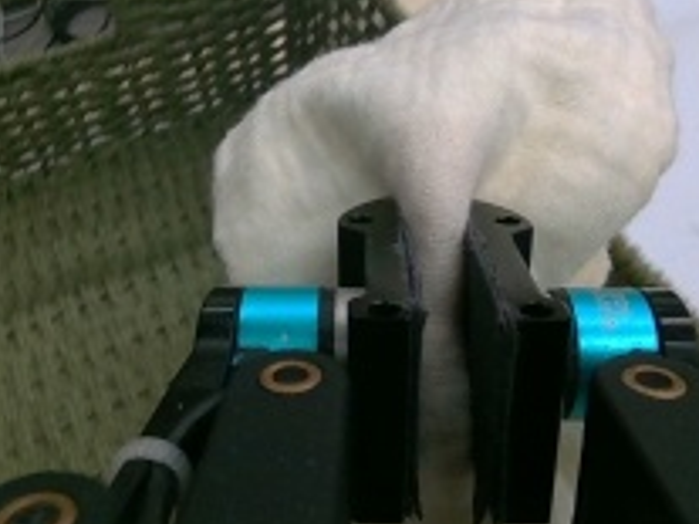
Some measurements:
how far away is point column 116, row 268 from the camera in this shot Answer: Roughly 33.3 centimeters.
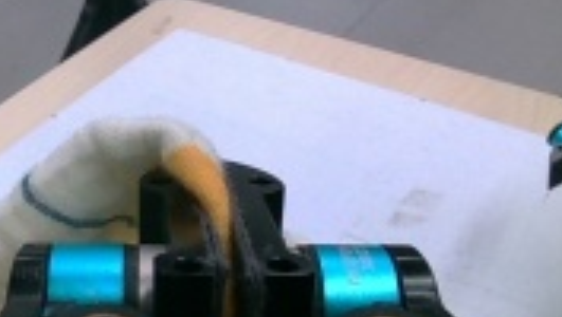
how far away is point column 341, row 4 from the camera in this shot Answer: Roughly 230.1 centimeters.
